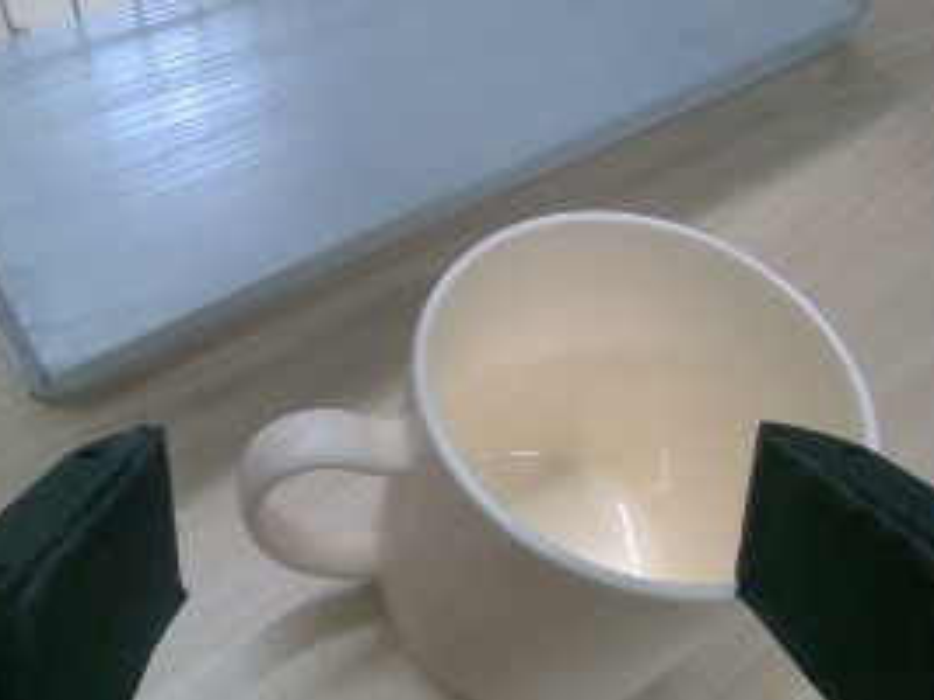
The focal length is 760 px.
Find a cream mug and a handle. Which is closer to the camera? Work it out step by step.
Cream mug: at (617, 341), depth ≈ 18.8 cm
Handle: at (327, 439), depth ≈ 13.6 cm
Compare the depths: 13.6 < 18.8
Closer to the camera: handle
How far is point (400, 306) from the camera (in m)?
0.254
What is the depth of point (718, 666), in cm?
20.0
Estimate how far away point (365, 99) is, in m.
0.284
